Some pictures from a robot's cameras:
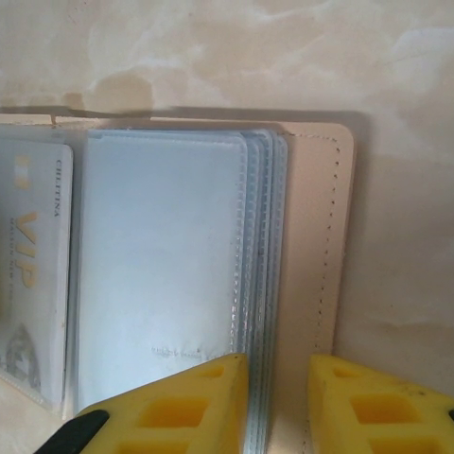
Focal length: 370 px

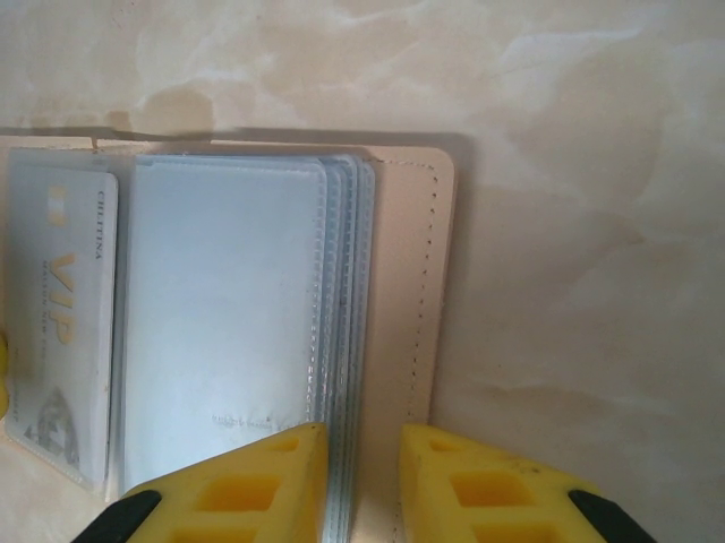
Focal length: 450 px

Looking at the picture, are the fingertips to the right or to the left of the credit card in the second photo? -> Right.
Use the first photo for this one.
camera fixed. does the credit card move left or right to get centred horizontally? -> Right.
